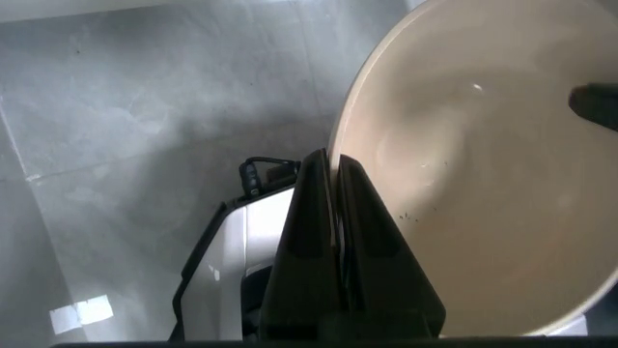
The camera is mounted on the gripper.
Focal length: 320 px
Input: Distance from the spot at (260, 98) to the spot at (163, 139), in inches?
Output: 8.0 inches.
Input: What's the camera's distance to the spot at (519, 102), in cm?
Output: 14.6 centimeters.
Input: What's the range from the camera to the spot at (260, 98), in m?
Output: 0.636 meters.
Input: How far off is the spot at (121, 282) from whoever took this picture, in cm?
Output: 61.5 centimeters.
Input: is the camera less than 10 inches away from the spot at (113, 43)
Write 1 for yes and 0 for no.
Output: 0
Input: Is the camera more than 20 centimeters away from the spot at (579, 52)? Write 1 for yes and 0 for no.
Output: 0
